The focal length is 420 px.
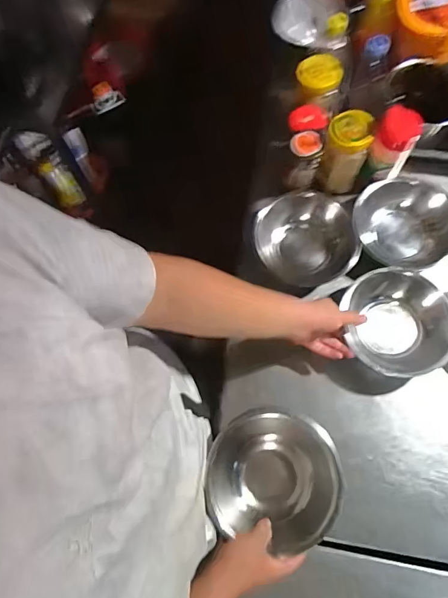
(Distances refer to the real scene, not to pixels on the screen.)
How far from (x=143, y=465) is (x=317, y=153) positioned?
0.61 m

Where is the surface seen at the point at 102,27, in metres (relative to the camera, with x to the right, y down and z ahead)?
(-0.416, -0.928, 1.441)

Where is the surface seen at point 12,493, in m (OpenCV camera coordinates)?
(-0.109, 0.100, 0.218)

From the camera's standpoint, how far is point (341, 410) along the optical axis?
723 millimetres

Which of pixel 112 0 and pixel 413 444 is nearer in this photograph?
pixel 413 444

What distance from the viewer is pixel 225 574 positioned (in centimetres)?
55.5

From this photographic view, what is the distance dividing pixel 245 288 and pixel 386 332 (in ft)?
1.07

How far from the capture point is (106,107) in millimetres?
1486

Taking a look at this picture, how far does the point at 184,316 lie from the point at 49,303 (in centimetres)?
27.4

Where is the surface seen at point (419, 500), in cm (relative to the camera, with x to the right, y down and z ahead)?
(31.2, 32.0, 67.3)

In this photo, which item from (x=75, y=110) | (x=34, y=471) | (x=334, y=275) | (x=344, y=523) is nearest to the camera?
(x=34, y=471)

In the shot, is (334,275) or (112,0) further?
(112,0)

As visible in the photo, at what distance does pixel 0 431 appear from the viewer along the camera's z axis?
220 mm

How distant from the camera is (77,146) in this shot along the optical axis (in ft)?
4.92

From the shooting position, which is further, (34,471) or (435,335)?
(435,335)

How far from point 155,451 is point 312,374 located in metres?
0.42

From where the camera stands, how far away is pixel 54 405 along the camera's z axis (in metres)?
0.25

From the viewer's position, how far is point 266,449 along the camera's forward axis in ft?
2.18

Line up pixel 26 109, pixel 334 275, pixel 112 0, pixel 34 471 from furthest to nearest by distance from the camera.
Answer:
1. pixel 112 0
2. pixel 26 109
3. pixel 334 275
4. pixel 34 471

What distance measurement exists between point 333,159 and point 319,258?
185 mm

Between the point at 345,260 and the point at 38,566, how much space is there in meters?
0.67

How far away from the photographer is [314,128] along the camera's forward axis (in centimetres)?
79.7

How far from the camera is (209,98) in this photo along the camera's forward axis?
1.32 metres
